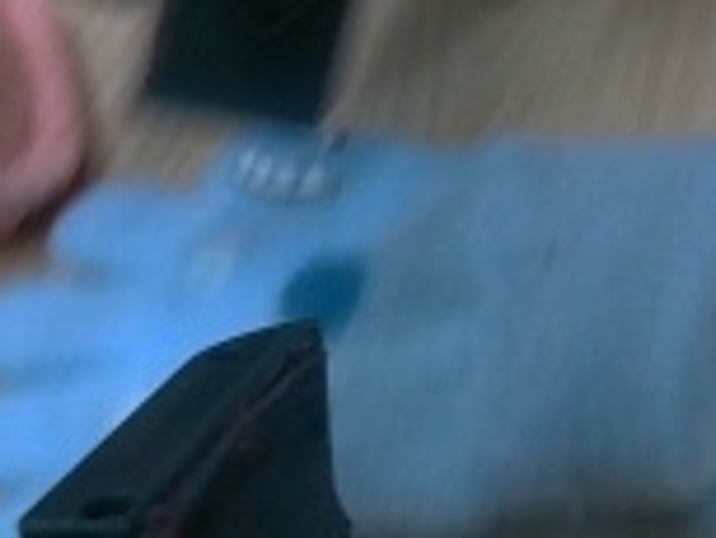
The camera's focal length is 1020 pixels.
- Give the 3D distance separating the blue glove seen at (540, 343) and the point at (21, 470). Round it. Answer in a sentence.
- The 3D distance between the blue glove seen at (540, 343) and the point at (21, 470) comes to 3 inches.
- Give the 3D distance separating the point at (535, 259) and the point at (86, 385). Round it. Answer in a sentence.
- The 3D distance between the point at (535, 259) and the point at (86, 385) comes to 3 inches.
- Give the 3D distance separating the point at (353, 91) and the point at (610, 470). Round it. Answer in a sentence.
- The 3D distance between the point at (353, 91) and the point at (610, 470) comes to 4 inches.
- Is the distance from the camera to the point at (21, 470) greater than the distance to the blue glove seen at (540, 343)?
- yes
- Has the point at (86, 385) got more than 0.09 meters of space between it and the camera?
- yes
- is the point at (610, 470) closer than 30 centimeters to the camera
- yes
